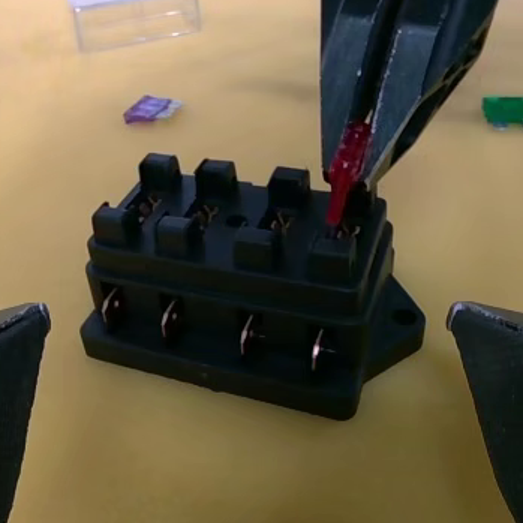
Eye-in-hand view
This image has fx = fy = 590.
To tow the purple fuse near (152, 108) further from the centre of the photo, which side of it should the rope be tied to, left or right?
left
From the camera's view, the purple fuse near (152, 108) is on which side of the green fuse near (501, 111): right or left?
left
